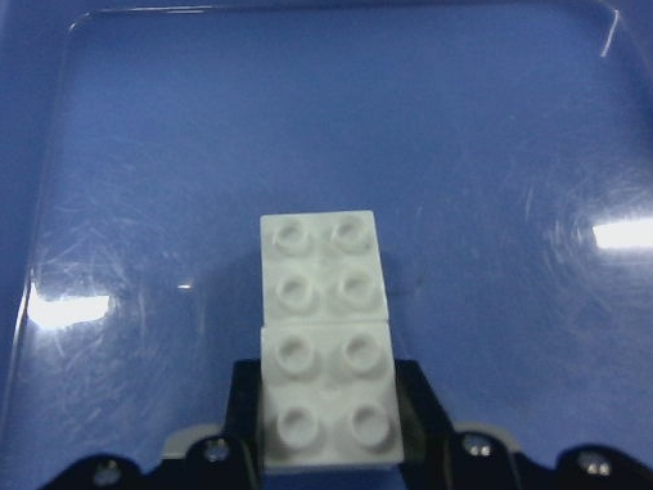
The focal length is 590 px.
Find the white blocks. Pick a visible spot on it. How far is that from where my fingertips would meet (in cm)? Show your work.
Where the fingertips would meet: pixel (328, 402), depth ≈ 16.0 cm
White blocks: pixel (327, 310), depth ≈ 15.3 cm
Forward = object depth − fingertip depth = 15.3 − 16.0 = -0.7 cm
Right of the fingertips ≈ -0.1 cm
Down from the fingertips ≈ -2.6 cm
Straight-line distance = √(forward² + right² + down²) = √((-0.7)² + (-0.1)² + (-2.6)²) = 2.7 cm
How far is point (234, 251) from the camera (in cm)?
18.4
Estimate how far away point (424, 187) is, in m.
0.197
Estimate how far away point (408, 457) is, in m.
0.138
